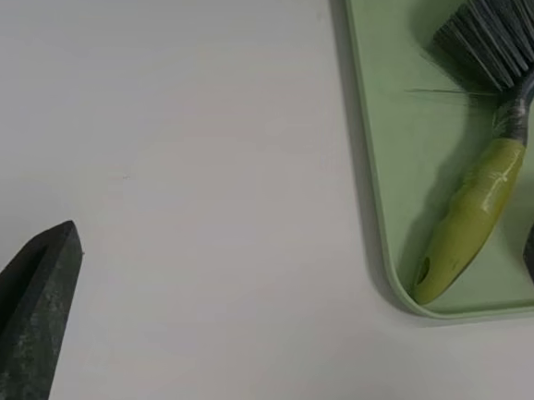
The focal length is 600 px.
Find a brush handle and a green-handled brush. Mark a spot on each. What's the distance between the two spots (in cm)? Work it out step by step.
Brush handle: pixel (463, 230), depth: about 34.3 cm
Green-handled brush: pixel (512, 31), depth: about 37.0 cm
Difference across the image: about 13.2 cm
Depth difference = 37.0 - 34.3 = 2.7 cm
Distance = sqrt(difference across the image^2 + depth difference^2) = sqrt(13.2^2 + 2.7^2) = 13.5 cm
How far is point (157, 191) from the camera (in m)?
0.336
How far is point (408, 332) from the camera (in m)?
0.353
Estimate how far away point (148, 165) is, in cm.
33.8
